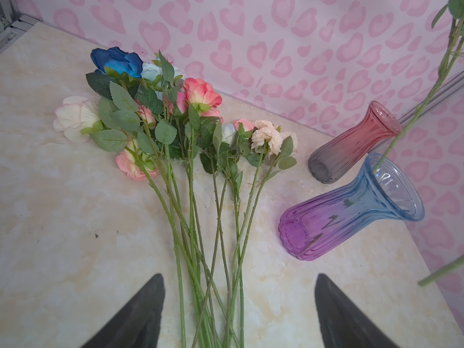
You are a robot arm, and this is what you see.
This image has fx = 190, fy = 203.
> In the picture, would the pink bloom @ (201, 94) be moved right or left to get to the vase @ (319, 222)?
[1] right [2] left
1
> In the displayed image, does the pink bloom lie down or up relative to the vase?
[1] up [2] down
1
